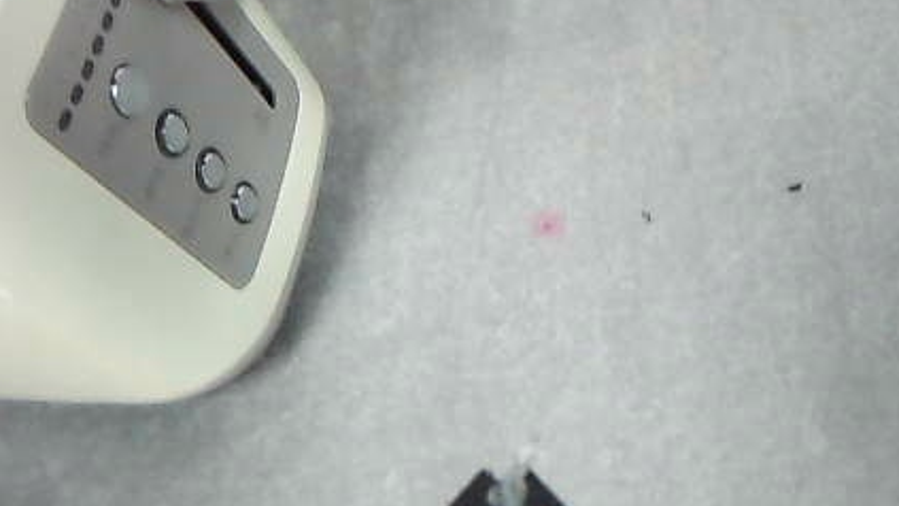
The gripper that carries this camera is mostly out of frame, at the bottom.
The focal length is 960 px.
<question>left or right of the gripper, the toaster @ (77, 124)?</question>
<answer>left</answer>
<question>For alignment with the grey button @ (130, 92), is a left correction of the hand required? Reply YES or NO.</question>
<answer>YES</answer>
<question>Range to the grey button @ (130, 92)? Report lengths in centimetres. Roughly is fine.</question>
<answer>26</answer>
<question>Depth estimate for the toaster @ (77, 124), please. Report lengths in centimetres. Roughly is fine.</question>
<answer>24</answer>
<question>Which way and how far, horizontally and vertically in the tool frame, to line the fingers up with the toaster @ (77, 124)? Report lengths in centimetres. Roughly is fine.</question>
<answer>left by 11, up by 3</answer>
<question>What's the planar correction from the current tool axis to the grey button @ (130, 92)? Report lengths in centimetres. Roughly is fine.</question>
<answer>left by 11, up by 3</answer>
